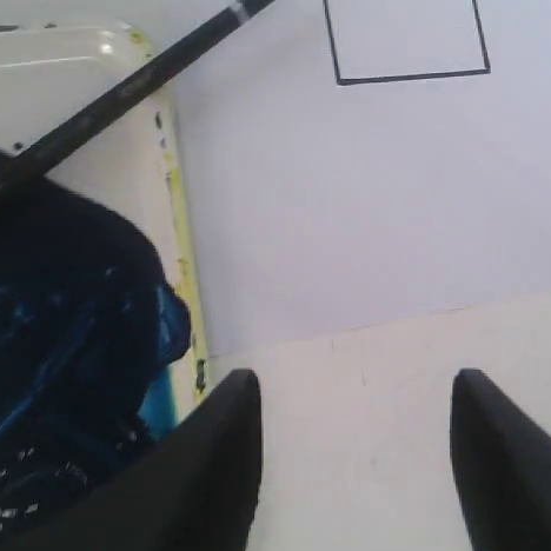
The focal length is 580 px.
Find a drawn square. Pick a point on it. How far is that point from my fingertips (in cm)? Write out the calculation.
Where the fingertips would meet: at (357, 410), depth ≈ 12.0 cm
Drawn square: at (383, 40), depth ≈ 30.4 cm
Forward = object depth - fingertip depth = 30.4 - 12.0 = 18.4 cm
Right of the fingertips ≈ 1.6 cm
Down from the fingertips ≈ -14.4 cm
Total distance = sqrt(forward^2 + right^2 + down^2) = sqrt(18.4^2 + 1.6^2 + (-14.4)^2) = 23.4 cm
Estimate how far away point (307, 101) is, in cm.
28.8
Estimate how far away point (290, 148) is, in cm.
28.1
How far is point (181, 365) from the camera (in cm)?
25.0
